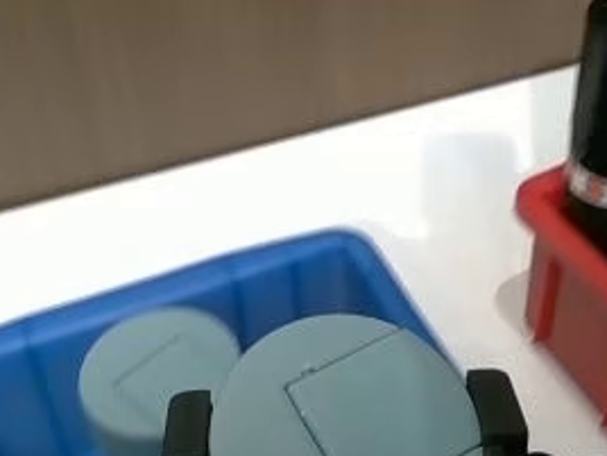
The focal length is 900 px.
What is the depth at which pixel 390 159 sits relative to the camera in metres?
0.483

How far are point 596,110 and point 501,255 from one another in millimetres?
143

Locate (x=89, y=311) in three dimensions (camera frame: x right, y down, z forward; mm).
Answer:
(-71, 27, 302)

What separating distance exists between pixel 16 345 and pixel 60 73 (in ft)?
0.566

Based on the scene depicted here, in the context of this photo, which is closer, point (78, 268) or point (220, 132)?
point (78, 268)

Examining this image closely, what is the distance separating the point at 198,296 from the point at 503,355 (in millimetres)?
138

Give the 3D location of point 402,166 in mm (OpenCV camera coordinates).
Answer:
(53, -33, 477)

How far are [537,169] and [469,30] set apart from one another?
91 millimetres

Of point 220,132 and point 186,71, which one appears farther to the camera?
point 220,132

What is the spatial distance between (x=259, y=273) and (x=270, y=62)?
0.177m

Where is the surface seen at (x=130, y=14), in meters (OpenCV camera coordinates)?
(-0.082, -0.101, 0.417)

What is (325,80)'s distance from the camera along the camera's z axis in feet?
1.589

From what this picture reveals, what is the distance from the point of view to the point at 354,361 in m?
0.174

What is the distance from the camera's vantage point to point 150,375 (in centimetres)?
26.3

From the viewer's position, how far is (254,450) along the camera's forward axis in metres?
0.165

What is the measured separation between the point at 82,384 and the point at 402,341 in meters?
0.120

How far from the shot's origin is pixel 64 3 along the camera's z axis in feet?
1.316

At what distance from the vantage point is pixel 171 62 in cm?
44.0

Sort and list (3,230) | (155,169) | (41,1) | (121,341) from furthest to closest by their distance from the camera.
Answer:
(155,169)
(3,230)
(41,1)
(121,341)

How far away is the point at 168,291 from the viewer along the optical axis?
31.1 cm

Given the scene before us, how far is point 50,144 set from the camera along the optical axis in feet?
1.455

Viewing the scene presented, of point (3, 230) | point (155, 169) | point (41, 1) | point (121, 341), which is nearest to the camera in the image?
point (121, 341)

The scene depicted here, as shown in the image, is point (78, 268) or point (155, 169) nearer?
point (78, 268)
